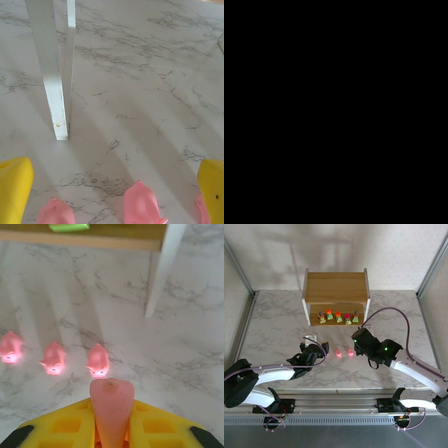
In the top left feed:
The surface at (215, 70) is how far from the white shelf leg at (54, 75)? In m, please. Number only. 0.288
In this picture, how far from the camera is the white shelf leg at (54, 75)? In m, please. Number only. 0.117
Work out how much farther the surface at (98, 9) lies from the camera than the surface at (218, 177) does. In m, please. Number only. 0.269
Give me the range from the camera to the surface at (38, 23). In m, please. Number only. 0.089
camera to the surface at (215, 70) distance pls
In m, please. Number only. 0.305
I want the one farther from the camera, the surface at (165, 173) or the surface at (131, 114). surface at (131, 114)
